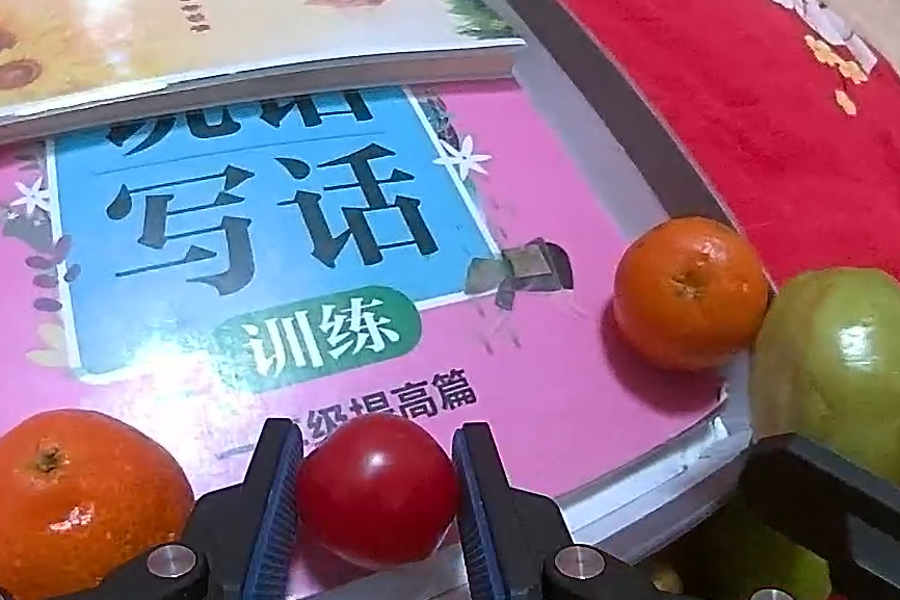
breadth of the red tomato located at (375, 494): 0.03 meters
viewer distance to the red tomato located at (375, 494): 0.10 meters
